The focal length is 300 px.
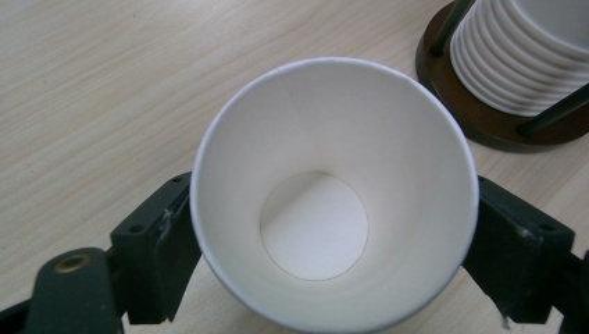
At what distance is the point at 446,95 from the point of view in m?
0.167

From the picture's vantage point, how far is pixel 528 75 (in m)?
0.139

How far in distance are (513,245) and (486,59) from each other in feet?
0.386

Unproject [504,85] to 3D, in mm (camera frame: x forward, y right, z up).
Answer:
(150, 105, 41)

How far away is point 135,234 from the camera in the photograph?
0.207ft

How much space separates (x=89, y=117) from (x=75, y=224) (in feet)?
0.202

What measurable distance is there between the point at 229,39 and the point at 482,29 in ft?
0.465

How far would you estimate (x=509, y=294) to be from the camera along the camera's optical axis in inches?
2.64

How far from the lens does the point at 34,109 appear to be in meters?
0.173

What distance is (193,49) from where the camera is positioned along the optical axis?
18.9cm

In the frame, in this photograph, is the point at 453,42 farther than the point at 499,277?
Yes

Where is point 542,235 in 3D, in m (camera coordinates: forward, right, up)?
(0.060, 0.050, -0.014)

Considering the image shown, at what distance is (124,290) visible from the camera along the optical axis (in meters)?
0.066

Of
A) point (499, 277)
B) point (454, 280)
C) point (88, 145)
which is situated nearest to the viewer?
point (499, 277)

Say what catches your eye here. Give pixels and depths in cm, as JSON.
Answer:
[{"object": "dark wooden holder", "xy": [486, 117], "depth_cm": 16.2}]

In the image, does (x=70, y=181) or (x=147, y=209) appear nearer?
(x=147, y=209)

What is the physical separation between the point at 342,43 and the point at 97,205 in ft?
0.554

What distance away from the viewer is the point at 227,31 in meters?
0.194
